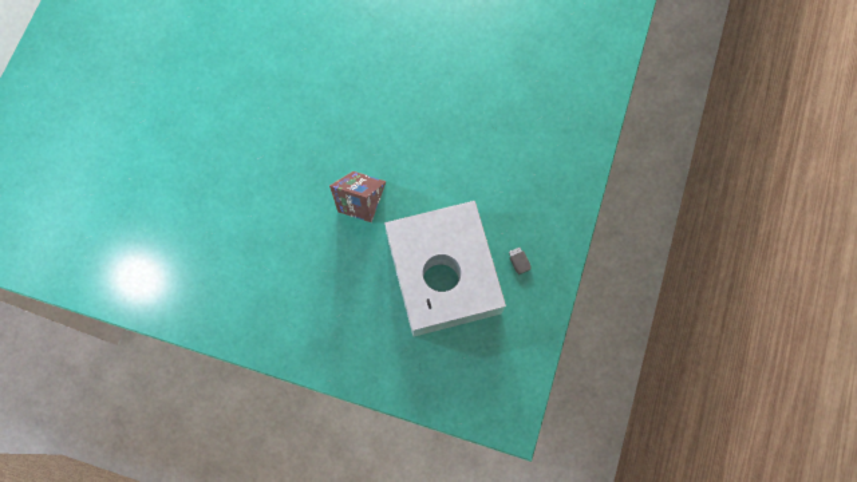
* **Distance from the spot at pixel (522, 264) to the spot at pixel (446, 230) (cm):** 12.8
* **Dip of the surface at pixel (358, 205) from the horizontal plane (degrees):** 90
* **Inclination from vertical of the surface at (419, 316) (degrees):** 90
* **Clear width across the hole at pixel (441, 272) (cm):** 5.4
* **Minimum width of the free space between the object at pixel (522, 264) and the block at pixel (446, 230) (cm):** 3.4
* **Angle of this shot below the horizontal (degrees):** 74
